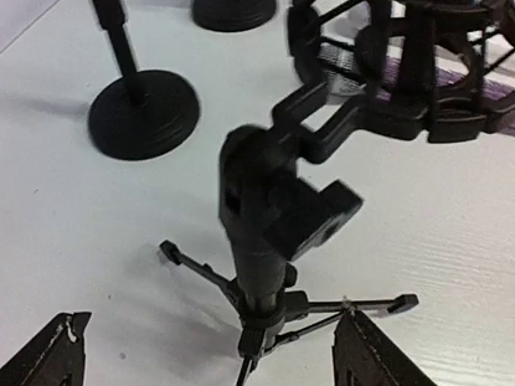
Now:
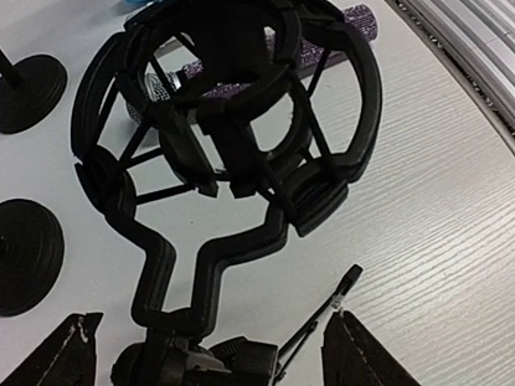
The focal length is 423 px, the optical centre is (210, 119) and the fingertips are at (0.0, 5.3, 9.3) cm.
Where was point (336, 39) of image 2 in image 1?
out of view
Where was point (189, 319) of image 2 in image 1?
[312, 134]
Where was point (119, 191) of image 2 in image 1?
[312, 37]
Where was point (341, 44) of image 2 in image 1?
out of view
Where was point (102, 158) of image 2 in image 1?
[310, 12]
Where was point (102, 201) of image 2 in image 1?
[294, 37]
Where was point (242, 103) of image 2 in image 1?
[442, 11]
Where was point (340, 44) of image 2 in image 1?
out of view
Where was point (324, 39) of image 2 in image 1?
out of view
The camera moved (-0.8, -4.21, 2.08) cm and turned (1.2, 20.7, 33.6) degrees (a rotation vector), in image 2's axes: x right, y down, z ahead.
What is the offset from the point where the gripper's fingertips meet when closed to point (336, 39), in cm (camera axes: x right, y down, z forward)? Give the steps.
In image 1: out of view, so can't triangulate
Depth by eye ≈ 12.7 cm
Right of the camera ≈ 4.0 cm
Down from the camera ≈ -2.5 cm
From the fingertips = (right, down, depth) - fingertips = (4.0, -2.5, 12.7) - (0.0, 5.3, 9.3) = (4.0, -7.8, 3.4) cm
Between the fingers? no
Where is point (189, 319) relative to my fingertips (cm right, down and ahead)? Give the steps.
In image 1: (312, 134)
Lens distortion: too large to triangulate
Depth by eye ≈ 9.4 cm
Right of the camera ≈ -0.5 cm
Down from the camera ≈ 4.8 cm
From the fingertips = (right, down, depth) - fingertips = (-0.5, 4.8, 9.4) - (0.0, 5.3, 9.3) = (-0.5, -0.5, 0.1) cm
Between the fingers? yes
